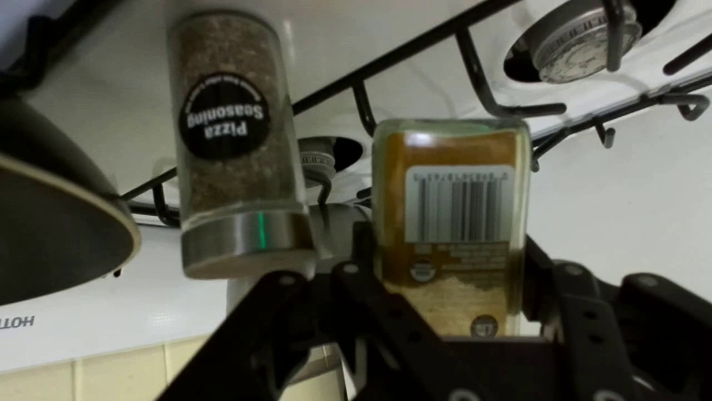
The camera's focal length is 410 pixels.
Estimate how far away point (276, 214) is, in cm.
12.6
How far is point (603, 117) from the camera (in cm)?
34.8
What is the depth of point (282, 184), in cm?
13.3
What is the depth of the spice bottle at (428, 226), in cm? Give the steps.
Real size ≈ 5.1 cm
Edge pixels: (373, 226), (525, 228)
Size in the image = sqrt((525 - 373)^2 + (228 - 226)^2) = 152 px
Distance from the camera = focal length * real size / size in the image = 410 * 5.1 / 152 = 13.8 cm
